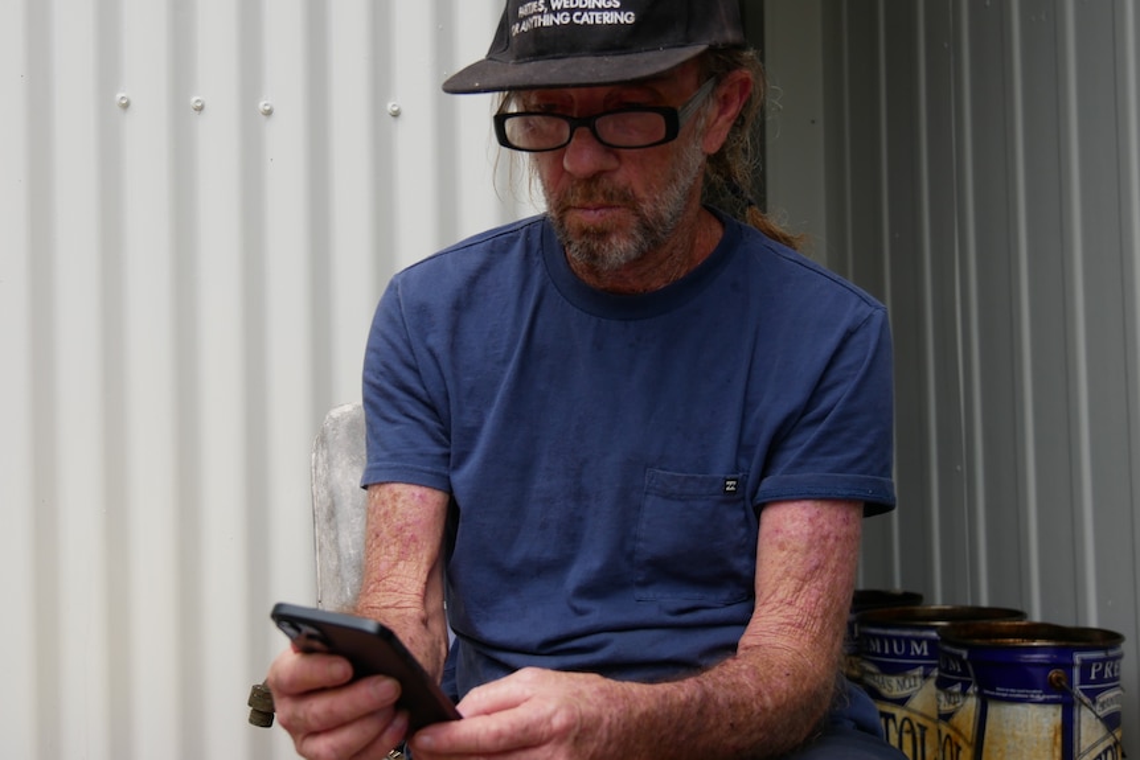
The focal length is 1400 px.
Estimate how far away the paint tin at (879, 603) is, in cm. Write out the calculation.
Opposite edges: (918, 592), (848, 678)
Physical size ≈ 29.0 cm
Size in the image = √((918 - 848)² + (678 - 592)²) = 111 px
Depth = focal length × physical size / size in the image = 1400 × 29.0 / 111 = 365.8 cm
